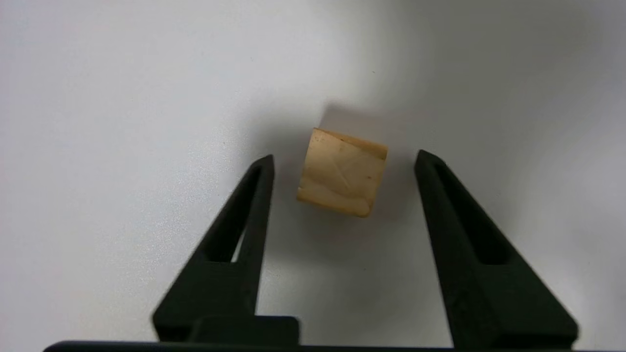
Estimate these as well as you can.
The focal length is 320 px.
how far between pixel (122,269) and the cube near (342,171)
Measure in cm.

11.0 cm.

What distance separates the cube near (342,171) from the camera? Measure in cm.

10.4 cm.

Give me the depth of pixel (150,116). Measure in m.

0.133 m.

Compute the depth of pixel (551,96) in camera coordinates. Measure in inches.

4.8 in.

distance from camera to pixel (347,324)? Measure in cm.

13.7 cm.

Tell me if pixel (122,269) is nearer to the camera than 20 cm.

Yes.

